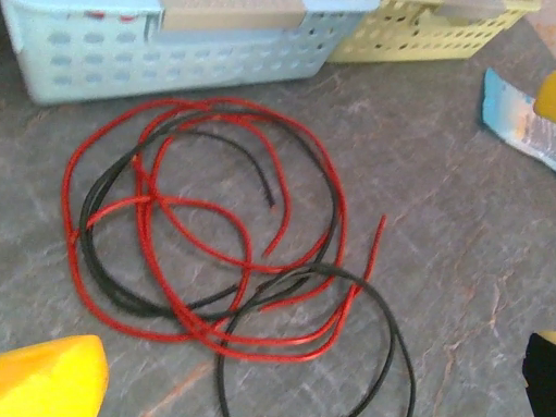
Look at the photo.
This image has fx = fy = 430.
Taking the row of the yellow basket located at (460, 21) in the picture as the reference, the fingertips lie below it.
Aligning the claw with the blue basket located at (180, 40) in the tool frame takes 70 mm left and 48 mm up.
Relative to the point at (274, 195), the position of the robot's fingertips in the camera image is lower.
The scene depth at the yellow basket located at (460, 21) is 357 mm.
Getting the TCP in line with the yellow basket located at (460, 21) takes 123 mm right and 49 mm up.
